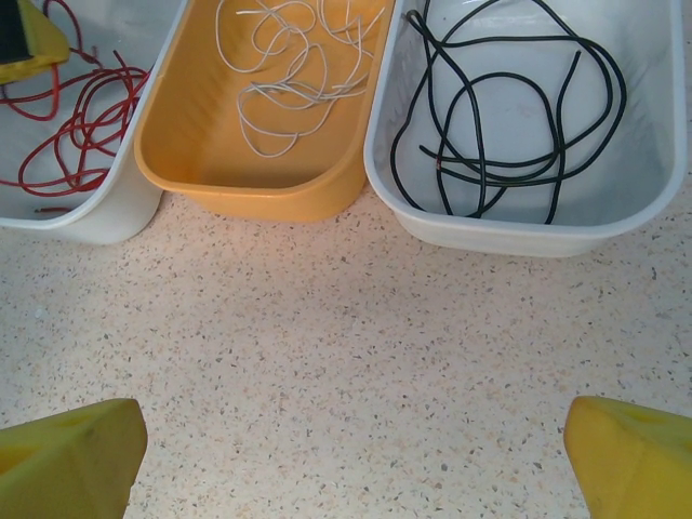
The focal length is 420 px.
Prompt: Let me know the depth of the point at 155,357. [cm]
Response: Approximately 30 cm.

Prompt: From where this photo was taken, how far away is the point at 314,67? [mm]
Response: Roughly 359 mm.

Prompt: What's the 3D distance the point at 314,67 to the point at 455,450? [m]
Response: Straight line: 0.31 m.

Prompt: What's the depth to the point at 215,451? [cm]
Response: 27 cm from the camera.

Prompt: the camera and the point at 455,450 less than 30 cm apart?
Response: Yes

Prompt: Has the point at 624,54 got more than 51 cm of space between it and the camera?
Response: No

